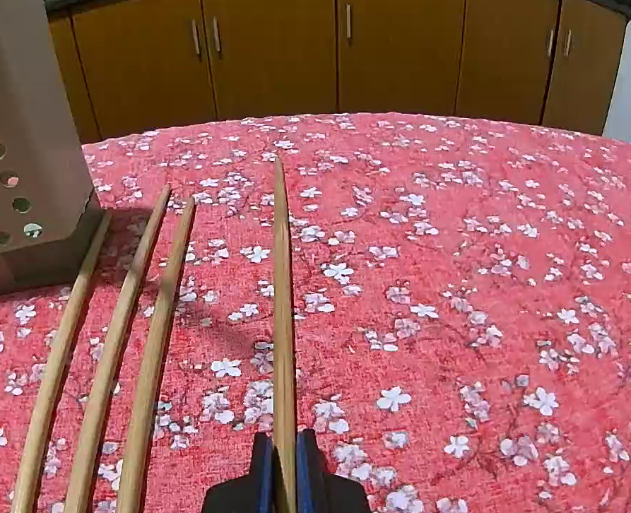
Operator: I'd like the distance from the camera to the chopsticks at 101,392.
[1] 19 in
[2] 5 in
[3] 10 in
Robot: [2]
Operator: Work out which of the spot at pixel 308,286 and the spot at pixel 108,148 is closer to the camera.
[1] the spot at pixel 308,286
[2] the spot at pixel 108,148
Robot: [1]
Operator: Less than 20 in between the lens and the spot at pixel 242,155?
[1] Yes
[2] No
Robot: [1]
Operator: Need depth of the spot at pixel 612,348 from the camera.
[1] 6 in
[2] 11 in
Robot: [1]
